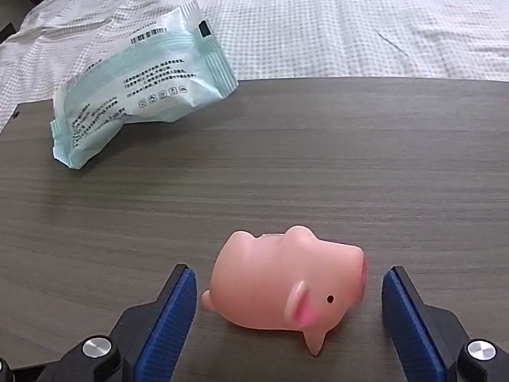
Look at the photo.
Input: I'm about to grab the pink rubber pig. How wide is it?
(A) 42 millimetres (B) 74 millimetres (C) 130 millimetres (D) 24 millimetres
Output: (A)
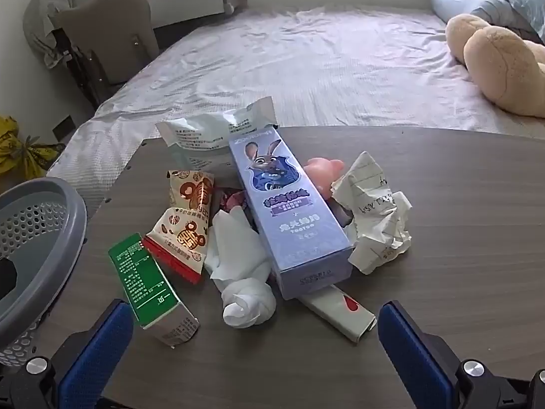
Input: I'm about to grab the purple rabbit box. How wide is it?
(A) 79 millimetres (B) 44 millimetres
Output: (B)
